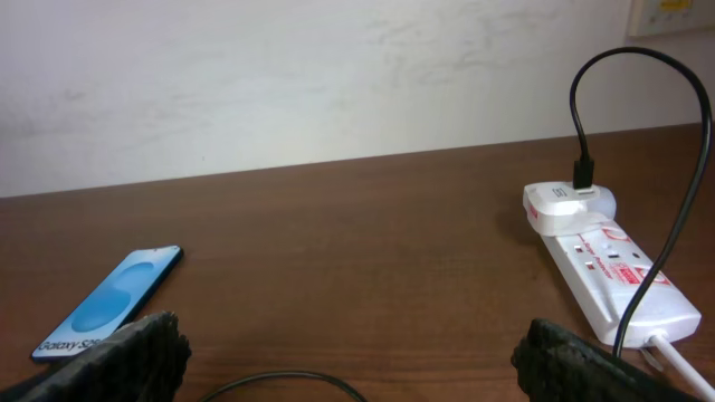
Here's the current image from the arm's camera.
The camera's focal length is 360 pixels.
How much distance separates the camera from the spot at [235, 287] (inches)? That's 15.1in.
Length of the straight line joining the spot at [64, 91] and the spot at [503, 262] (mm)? roughly 734mm
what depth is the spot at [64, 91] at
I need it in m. The spot at [64, 91] sits about 0.613m away.
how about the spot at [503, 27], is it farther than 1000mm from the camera no
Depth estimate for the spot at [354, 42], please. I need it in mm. 540mm or so.
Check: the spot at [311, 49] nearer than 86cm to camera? yes
